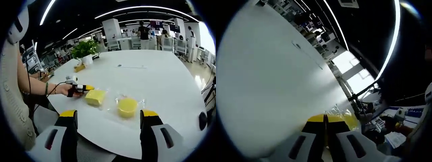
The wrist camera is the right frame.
Find the distance between the yellow block at column 350, row 121 and the spot at pixel column 342, row 61. [m] A rough figure will do. Format: JSON
=> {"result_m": 5.7}
How far away from the viewer does the spot at pixel column 364, row 71 sit (m)? A rough figure will do. Format: JSON
=> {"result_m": 4.7}
Report the depth value at the spot at pixel column 369, row 78. [m] A rough figure will do. Format: JSON
=> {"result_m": 4.4}
How far does the spot at pixel column 323, row 54 lie from the point of view of this shot (m)? A rough figure will do. Format: JSON
=> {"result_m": 3.6}
What depth would a depth sensor at the camera report for the spot at pixel column 342, row 61 (m)? A rough figure will do. Format: JSON
=> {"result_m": 5.5}
Is it more than 0.1m from the camera to the yellow block at column 350, row 121? Format: JSON
=> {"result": true}
Tell me the distance from the viewpoint to the spot at pixel column 320, row 72. [m] A rough figure will do. Format: JSON
=> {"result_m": 0.4}
